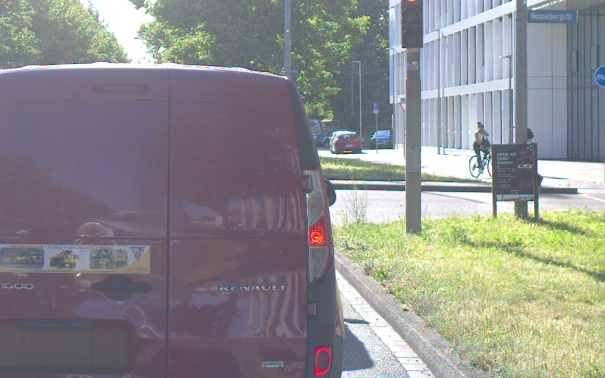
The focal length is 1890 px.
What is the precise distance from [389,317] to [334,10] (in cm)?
5416

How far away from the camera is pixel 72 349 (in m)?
7.48

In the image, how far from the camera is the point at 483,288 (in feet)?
53.1

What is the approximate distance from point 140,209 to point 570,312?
718 cm

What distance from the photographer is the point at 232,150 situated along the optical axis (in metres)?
7.53

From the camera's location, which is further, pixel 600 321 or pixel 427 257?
pixel 427 257

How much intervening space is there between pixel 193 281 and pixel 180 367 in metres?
0.34

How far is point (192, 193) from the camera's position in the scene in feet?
24.6

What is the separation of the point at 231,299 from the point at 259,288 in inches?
5.1

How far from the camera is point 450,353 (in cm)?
1215

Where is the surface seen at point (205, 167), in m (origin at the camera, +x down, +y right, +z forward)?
(-0.08, -0.38, 7.48)

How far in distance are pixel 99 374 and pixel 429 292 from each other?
846 cm

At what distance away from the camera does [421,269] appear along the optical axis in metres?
17.8

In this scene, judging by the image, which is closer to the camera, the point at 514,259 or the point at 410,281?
the point at 410,281

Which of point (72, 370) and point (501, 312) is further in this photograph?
point (501, 312)

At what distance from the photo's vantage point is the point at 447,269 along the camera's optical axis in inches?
712

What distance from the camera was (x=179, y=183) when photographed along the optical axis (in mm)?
7483

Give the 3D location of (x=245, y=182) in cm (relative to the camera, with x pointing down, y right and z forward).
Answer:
(-2, -23, 752)

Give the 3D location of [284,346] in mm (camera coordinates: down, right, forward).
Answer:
(623, -74, 7543)

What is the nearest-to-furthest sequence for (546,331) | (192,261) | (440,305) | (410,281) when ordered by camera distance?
(192,261), (546,331), (440,305), (410,281)

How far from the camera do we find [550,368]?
10.7 metres

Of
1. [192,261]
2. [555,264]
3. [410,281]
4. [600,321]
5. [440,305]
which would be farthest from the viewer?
[555,264]

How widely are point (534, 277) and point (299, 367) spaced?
10.0 meters
